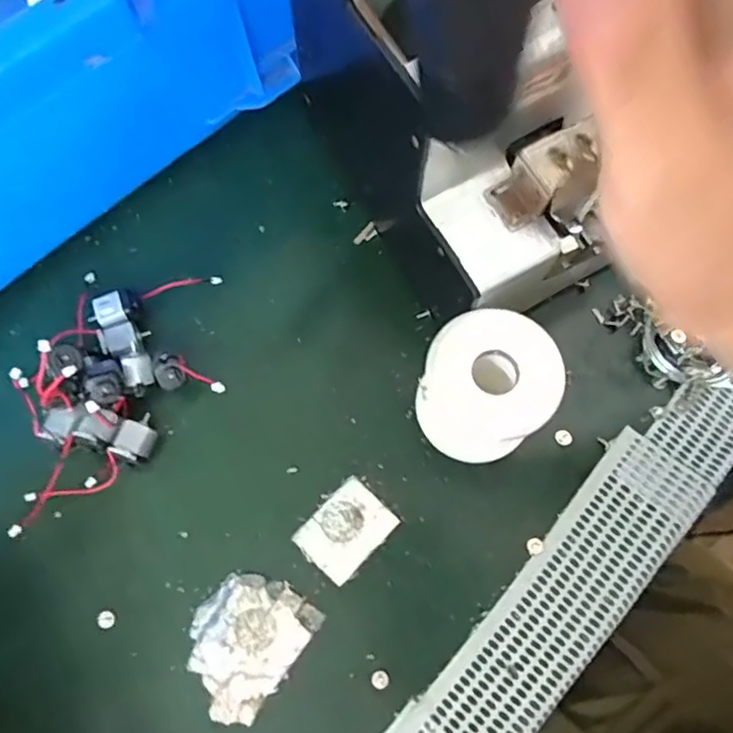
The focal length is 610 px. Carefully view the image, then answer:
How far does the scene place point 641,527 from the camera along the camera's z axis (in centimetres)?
32.1

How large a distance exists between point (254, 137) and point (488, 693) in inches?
13.48

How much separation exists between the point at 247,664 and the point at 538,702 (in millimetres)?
143

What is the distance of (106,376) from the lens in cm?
31.9

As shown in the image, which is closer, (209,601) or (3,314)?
(209,601)

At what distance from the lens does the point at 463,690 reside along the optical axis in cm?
30.0

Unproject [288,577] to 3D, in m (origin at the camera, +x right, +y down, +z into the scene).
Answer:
(-0.041, 0.110, 0.318)

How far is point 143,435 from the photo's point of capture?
327mm

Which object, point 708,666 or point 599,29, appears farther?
point 708,666

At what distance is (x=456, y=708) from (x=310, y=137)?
0.334 metres

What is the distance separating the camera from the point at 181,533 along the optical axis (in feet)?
1.064

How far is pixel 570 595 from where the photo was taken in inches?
12.30

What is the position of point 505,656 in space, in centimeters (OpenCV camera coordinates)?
(6.9, 14.4, 30.4)

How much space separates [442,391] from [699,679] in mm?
205

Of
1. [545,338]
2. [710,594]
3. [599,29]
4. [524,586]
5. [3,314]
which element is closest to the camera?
[599,29]

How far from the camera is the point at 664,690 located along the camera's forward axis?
316mm

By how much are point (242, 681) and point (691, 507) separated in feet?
0.813

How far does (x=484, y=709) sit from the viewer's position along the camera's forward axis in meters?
0.297

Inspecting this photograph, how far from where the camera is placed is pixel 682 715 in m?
0.301

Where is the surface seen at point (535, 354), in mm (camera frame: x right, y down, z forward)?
(79, -5, 285)

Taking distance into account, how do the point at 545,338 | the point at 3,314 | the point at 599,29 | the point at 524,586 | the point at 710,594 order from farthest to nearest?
the point at 710,594 → the point at 3,314 → the point at 524,586 → the point at 545,338 → the point at 599,29

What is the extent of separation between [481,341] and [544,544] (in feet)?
0.382

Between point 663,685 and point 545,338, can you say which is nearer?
point 545,338
